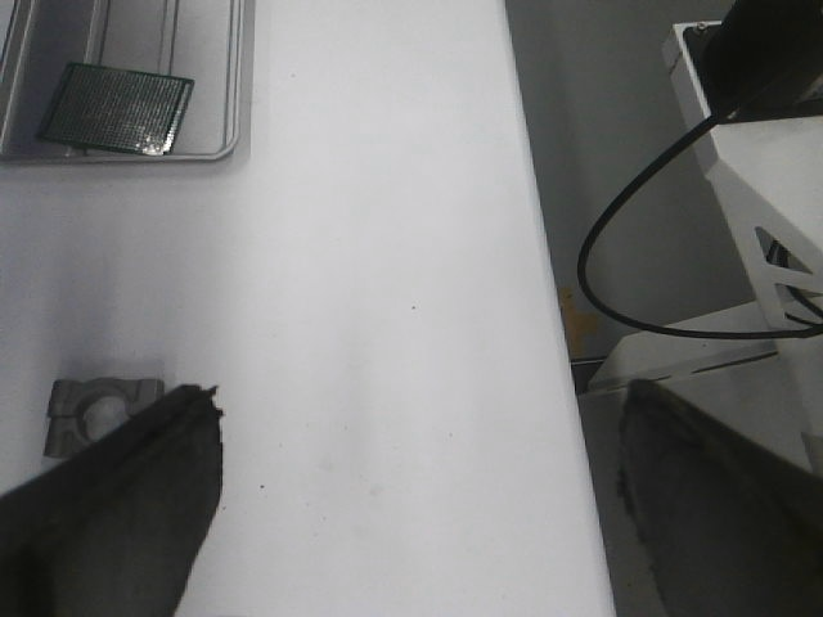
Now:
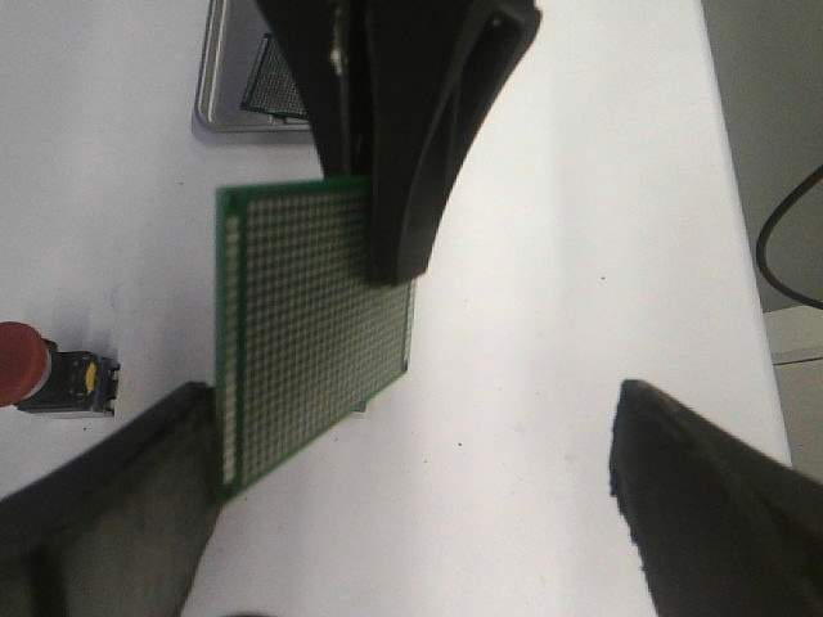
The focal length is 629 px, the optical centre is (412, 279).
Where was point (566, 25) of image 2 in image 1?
[382, 58]
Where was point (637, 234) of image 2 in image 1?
[448, 260]
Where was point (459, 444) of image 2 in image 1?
[265, 485]
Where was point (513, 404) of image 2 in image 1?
[323, 438]
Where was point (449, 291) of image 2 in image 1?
[259, 324]
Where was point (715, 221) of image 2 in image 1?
[521, 246]
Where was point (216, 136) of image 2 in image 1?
[10, 169]
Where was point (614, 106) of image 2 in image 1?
[427, 136]
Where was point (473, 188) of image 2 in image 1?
[287, 218]
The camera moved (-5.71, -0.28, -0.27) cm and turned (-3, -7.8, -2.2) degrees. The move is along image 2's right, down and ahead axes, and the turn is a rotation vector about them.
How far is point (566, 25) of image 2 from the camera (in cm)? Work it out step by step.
Match in image 1: (382, 58)
Lens distortion: small
Without the rotation = (382, 58) rotated by (3, 7.8, 2.2) degrees = (477, 20)
Disparity in x = 477 - 566 = -89 px
Pixels from centre = 477 - 412 = 65 px
Depth = (focal length * move right - pixels from centre * move ahead) / disparity = (629 * (-5.71) - 65 * (-0.27)) / (-89) = (-3591.59 - (-17.55)) / (-89) = -3574.04 / (-89) = 40.2 cm
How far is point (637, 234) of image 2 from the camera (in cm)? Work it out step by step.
Match in image 1: (448, 260)
Lens distortion: small
Without the rotation = (448, 260) rotated by (3, 7.8, 2.2) degrees = (537, 229)
Disparity in x = 537 - 637 = -100 px
Pixels from centre = 537 - 412 = 125 px
Depth = (focal length * move right - pixels from centre * move ahead) / disparity = (629 * (-5.71) - 125 * (-0.27)) / (-100) = (-3591.59 - (-33.75)) / (-100) = -3557.84 / (-100) = 35.6 cm
